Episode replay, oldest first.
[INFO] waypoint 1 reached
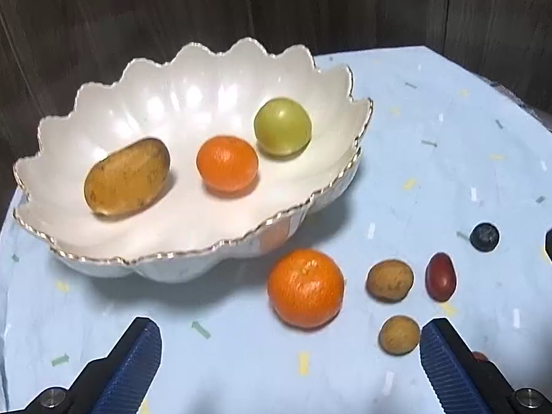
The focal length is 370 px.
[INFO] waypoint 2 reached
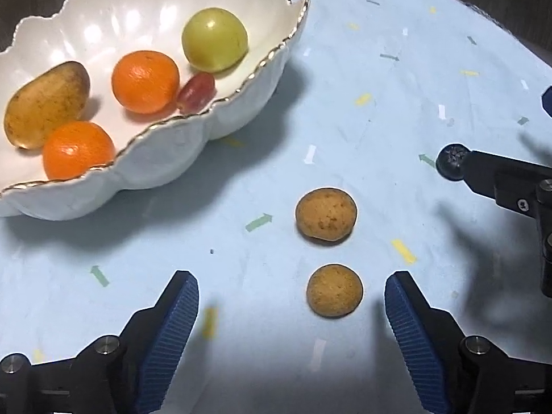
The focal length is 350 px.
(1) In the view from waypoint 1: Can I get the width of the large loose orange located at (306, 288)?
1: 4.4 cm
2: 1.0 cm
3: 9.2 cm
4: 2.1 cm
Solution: 1
